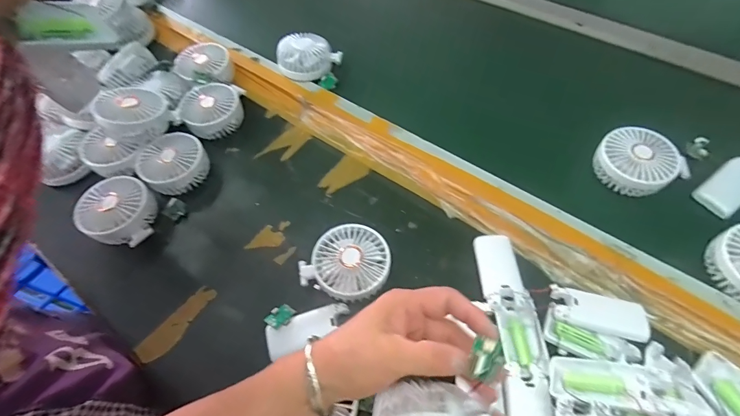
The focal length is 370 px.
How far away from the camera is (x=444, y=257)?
18.24 inches

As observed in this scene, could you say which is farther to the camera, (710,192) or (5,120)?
(710,192)

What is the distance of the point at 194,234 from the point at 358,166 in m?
0.251

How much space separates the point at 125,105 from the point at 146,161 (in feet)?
0.260

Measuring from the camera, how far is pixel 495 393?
0.261 meters

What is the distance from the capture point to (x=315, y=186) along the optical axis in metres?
0.535

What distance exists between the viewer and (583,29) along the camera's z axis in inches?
26.27

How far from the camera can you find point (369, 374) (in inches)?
9.78

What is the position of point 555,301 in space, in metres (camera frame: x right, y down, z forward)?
(0.208, 0.106, 0.421)

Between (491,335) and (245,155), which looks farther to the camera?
(245,155)

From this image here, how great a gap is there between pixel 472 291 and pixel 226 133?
1.411 feet

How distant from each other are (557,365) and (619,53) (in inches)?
22.79

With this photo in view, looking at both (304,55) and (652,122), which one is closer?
(304,55)

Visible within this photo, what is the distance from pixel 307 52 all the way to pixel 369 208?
282 mm

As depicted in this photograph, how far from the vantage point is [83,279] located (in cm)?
49.9

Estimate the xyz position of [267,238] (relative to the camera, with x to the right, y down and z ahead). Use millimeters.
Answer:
(-135, 40, 491)

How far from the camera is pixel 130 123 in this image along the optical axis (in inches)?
19.91

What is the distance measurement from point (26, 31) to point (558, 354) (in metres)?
0.537

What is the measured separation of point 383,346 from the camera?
0.251 meters

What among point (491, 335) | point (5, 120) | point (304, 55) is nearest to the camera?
point (5, 120)

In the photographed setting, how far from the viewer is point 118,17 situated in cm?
65.3

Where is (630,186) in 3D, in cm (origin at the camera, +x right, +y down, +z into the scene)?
(32.0, -2.6, 45.9)

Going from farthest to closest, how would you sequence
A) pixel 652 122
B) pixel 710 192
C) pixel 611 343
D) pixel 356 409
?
pixel 652 122 > pixel 710 192 > pixel 611 343 > pixel 356 409
